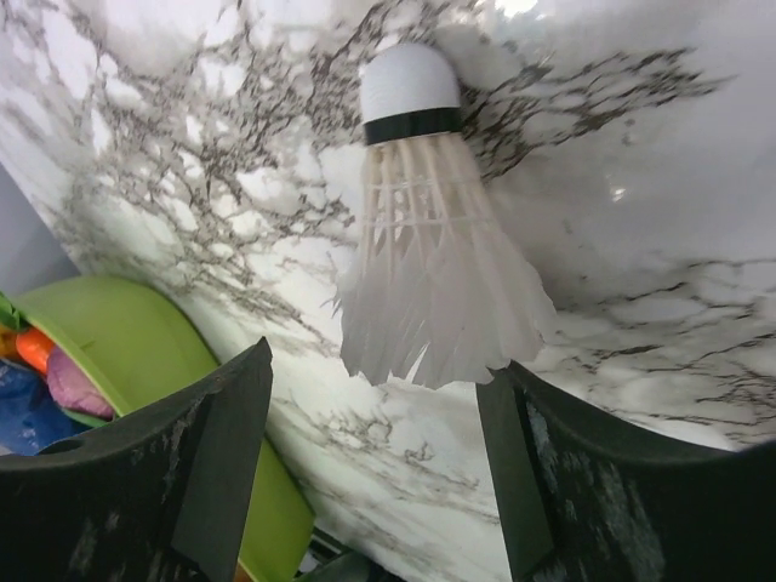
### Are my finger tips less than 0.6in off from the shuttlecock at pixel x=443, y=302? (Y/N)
N

